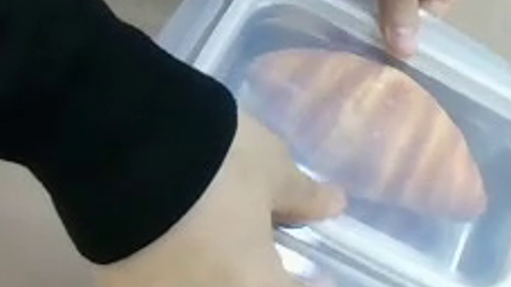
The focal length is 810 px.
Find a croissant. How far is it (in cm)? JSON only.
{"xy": [364, 122], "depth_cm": 42.1}
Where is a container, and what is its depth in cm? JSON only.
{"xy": [438, 234], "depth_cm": 42.0}
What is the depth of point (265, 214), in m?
0.328
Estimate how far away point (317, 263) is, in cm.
38.2
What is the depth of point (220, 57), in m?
0.404
